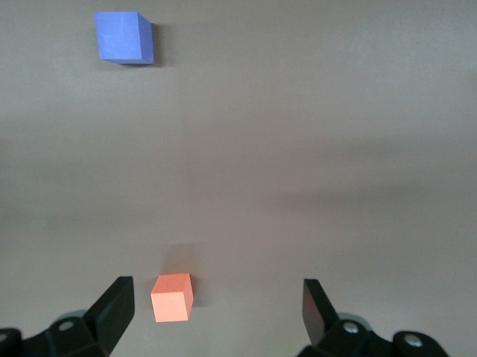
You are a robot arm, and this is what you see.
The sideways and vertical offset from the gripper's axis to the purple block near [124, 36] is 5.8 in to the left and 9.1 in up.
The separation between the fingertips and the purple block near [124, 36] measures 14.9 in.
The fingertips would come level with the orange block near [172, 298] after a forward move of 13.3 in.
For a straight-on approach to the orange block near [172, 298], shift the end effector 4.3 in to the left and 7.7 in down.
